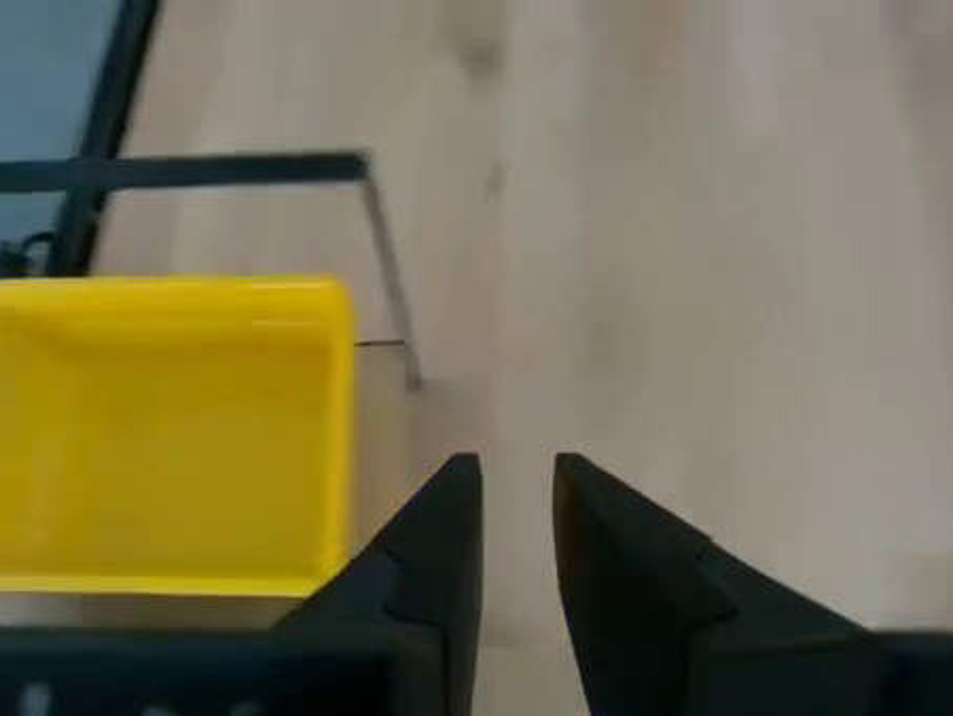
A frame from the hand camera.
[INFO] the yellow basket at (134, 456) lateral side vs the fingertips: Left.
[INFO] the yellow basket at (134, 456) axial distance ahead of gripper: 16.8 centimeters.
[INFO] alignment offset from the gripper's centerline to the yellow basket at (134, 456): Left 14.2 centimeters, then down 7.8 centimeters.
